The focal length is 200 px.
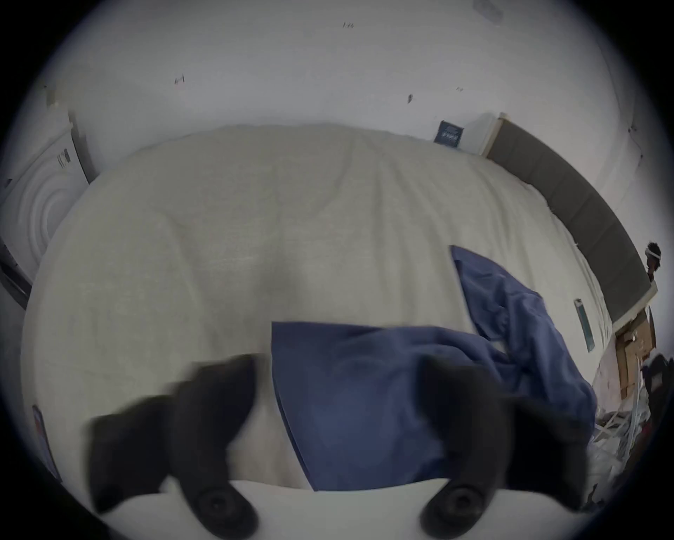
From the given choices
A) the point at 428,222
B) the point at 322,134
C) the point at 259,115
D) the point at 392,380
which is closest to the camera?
the point at 392,380

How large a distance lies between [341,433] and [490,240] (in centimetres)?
39.9

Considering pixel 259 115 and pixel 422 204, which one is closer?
pixel 422 204

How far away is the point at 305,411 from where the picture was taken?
0.14 meters

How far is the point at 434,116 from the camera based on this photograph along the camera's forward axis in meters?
0.73

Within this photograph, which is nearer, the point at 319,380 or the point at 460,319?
the point at 319,380

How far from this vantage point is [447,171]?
48.9cm

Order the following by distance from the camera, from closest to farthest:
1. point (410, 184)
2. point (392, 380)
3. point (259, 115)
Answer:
point (392, 380) → point (410, 184) → point (259, 115)

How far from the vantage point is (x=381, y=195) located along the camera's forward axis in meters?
0.33

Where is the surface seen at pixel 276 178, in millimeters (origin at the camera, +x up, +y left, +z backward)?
(163, 108, -321)

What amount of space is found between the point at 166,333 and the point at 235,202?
208 mm

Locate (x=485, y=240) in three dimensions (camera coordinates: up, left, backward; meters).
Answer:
(0.058, -0.283, -0.311)

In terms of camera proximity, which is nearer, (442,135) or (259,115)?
(259,115)

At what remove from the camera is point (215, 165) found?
33.9 centimetres

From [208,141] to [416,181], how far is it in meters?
0.59

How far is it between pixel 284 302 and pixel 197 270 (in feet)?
0.37

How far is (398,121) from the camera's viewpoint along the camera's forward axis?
2.420ft

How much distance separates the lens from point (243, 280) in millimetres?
197

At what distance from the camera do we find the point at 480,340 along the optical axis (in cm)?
18.8

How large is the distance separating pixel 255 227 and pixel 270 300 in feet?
0.36

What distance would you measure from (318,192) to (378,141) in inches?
16.40

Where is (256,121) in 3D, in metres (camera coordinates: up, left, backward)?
(0.595, 0.322, -0.609)

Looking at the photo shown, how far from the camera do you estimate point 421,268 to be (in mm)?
242
